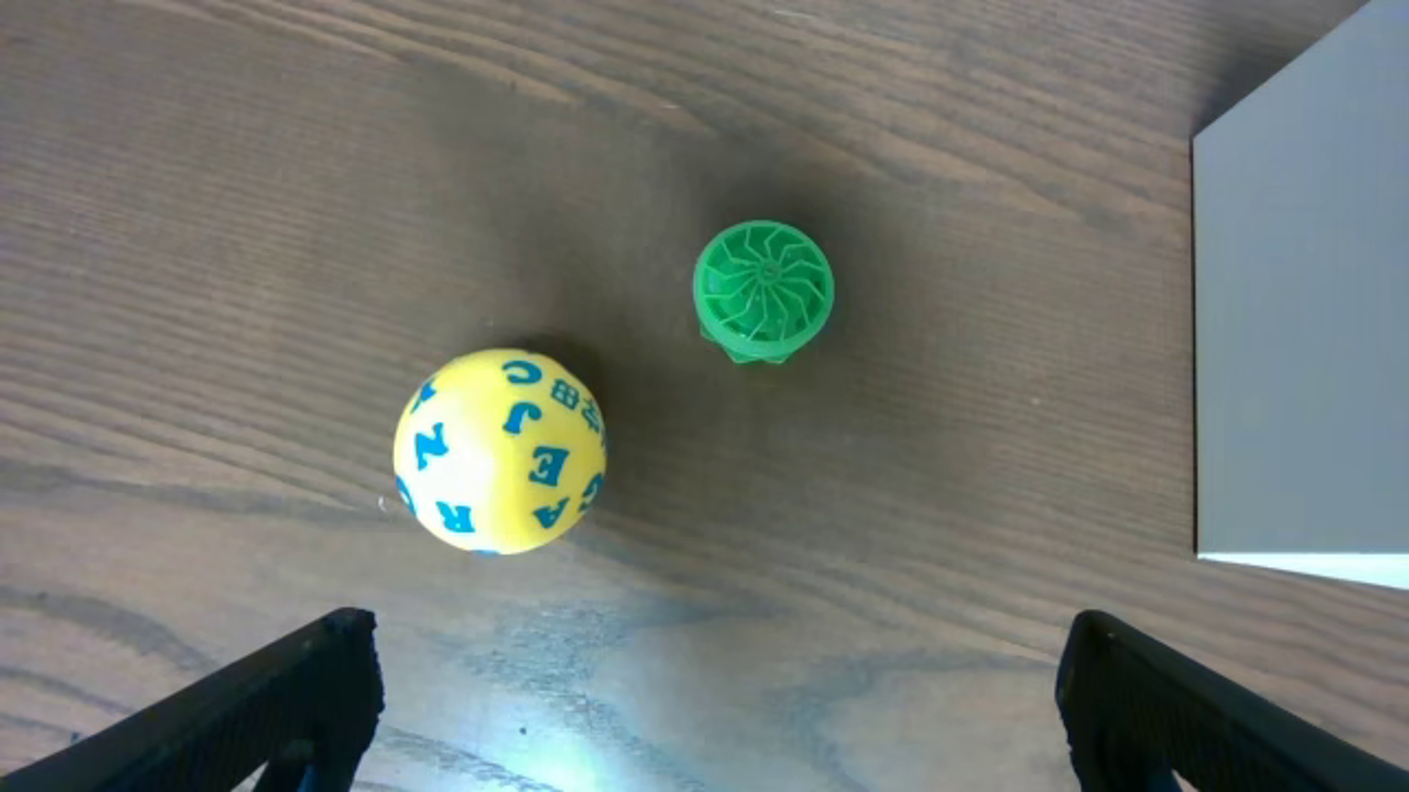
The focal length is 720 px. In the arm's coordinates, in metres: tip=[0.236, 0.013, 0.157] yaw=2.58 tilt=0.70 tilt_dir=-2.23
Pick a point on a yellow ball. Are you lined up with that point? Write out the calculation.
Yellow ball: pixel (500, 430)
Where the gripper would land if lowered vertically: (666, 602)
Error right in the picture ≈ -0.051 m
Error up in the picture ≈ 0.049 m
Picture right, in the arm's axes = (cos(yaw), sin(yaw)) = (cos(2.58), sin(2.58)) = (-0.846, 0.533)
Picture up, in the arm's axes = (-sin(yaw), cos(yaw)) = (-0.533, -0.846)
Move = error right * picture right + error up * picture up = -0.051 * (-0.846, 0.533) + 0.049 * (-0.533, -0.846) = (0.017, -0.069) m
Target = tip + move = (0.236, 0.013) + (0.017, -0.069) = (0.253, -0.056) m
Length of the move = sqrt(0.017^2 + (-0.069)^2) = 0.071 m
Lined up (within 0.02 m)? 0.071 >= 0.02, so no
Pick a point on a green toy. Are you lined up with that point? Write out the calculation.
Green toy: pixel (765, 289)
Where the gripper would land if lowered vertically: (666, 602)
Error right in the picture ≈ 0.031 m
Error up in the picture ≈ 0.110 m
Picture right, in the arm's axes = (cos(yaw), sin(yaw)) = (cos(2.58), sin(2.58)) = (-0.846, 0.533)
Picture up, in the arm's axes = (-sin(yaw), cos(yaw)) = (-0.533, -0.846)
Move = error right * picture right + error up * picture up = 0.031 * (-0.846, 0.533) + 0.110 * (-0.533, -0.846) = (-0.085, -0.077) m
Target = tip + move = (0.236, 0.013) + (-0.085, -0.077) = (0.151, -0.064) m
Length of the move = sqrt((-0.085)^2 + (-0.077)^2) = 0.115 m
Lined up (within 0.02 m)? 0.115 >= 0.02, so no
